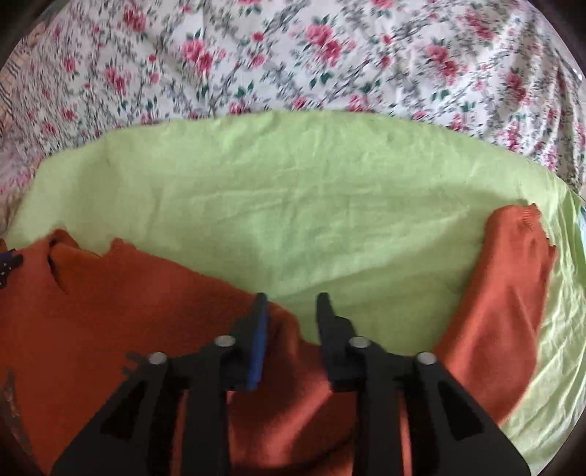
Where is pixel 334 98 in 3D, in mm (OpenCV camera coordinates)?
(59, -201, 266)

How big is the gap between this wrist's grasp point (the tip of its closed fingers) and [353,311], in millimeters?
47

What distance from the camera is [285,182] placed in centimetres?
21.0

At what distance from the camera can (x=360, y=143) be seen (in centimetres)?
23.9

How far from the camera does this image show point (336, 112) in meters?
0.268

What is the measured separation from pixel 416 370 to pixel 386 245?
0.394ft

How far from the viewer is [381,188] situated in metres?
0.203

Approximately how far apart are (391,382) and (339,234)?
0.432ft

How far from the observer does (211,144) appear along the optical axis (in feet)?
0.780

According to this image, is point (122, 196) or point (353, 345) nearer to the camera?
point (353, 345)

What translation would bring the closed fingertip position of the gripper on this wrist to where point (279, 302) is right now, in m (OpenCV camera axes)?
(-0.010, 0.006, 0.028)

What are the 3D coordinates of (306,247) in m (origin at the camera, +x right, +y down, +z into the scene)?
(0.011, 0.004, 0.176)

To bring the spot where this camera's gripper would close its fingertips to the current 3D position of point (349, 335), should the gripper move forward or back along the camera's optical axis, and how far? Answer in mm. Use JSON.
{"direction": "back", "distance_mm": 43}

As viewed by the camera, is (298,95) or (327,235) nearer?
(327,235)

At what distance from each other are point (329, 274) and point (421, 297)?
0.074 m

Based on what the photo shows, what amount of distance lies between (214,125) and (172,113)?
97mm

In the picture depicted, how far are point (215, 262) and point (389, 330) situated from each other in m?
0.142

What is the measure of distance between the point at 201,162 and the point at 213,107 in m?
0.116

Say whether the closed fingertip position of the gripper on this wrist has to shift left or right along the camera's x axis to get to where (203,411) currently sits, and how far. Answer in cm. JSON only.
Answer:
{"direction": "left", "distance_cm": 2.6}

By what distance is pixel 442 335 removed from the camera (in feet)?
0.423

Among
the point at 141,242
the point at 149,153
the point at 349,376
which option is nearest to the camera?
the point at 349,376

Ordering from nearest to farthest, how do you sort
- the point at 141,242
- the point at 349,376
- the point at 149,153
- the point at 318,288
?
the point at 349,376
the point at 318,288
the point at 141,242
the point at 149,153

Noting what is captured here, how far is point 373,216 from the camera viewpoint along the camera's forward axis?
186 mm

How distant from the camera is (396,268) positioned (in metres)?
0.160

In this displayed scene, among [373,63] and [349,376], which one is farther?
[373,63]

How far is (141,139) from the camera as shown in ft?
0.784

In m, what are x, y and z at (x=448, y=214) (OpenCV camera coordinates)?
(0.159, -0.028, 0.188)
